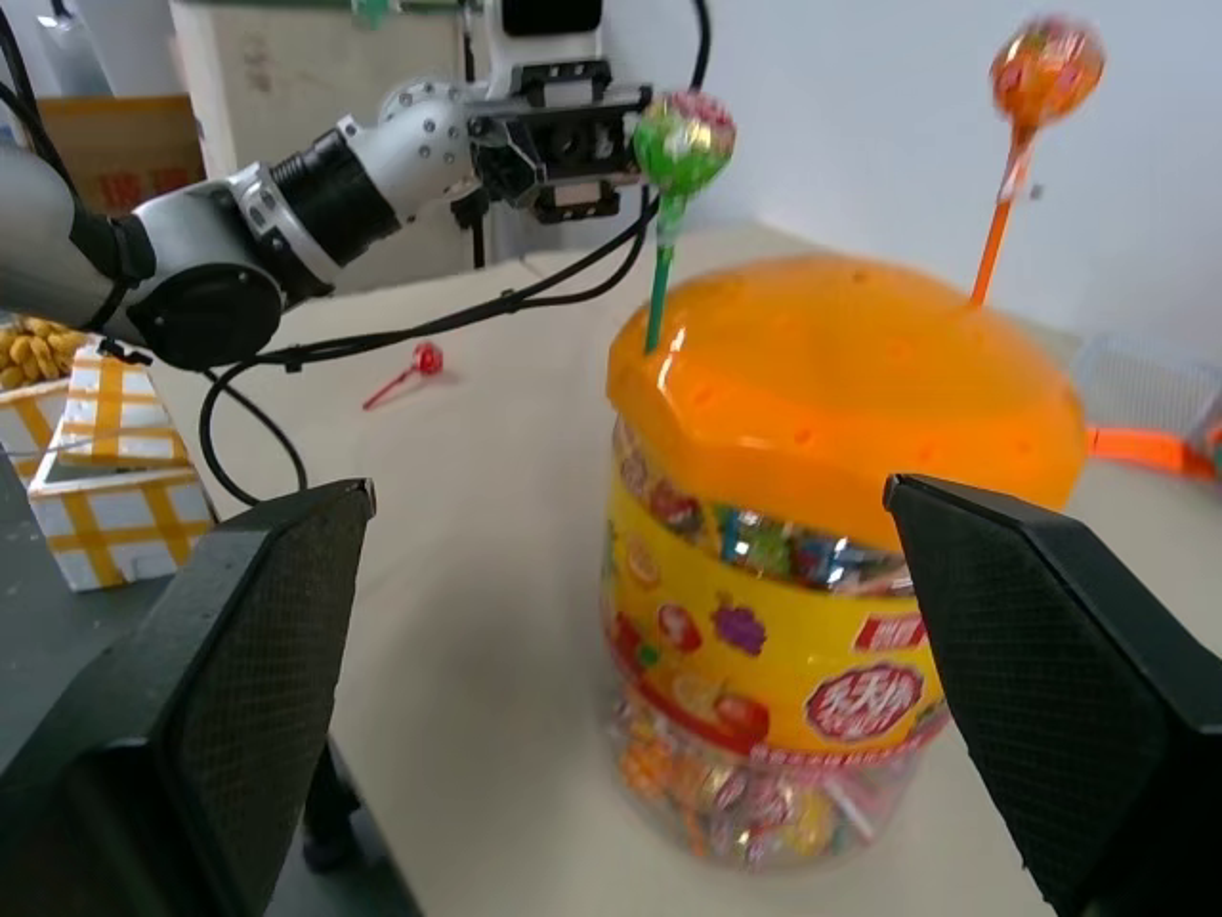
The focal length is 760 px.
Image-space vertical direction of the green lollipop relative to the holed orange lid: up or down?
up
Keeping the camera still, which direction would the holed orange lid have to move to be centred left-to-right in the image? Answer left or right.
left
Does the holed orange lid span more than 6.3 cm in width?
yes
